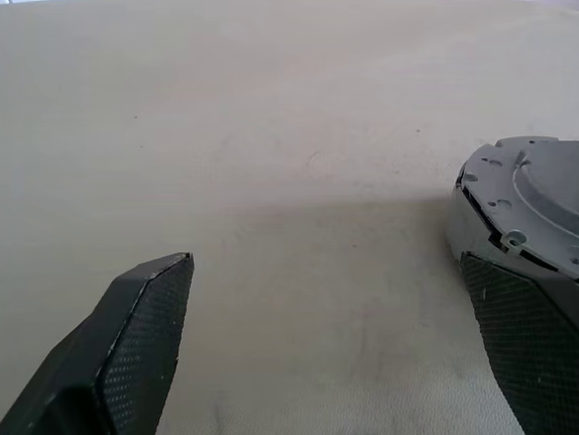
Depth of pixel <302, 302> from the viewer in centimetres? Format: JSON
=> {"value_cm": 14.5}
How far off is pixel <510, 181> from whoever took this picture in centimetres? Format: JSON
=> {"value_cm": 15.2}
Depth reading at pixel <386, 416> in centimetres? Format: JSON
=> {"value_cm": 11.6}
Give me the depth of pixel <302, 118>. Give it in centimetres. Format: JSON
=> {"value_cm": 25.2}
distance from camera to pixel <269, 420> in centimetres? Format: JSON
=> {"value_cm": 11.2}
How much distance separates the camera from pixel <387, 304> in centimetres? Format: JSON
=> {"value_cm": 14.8}
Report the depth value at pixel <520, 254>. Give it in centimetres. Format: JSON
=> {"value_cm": 12.6}
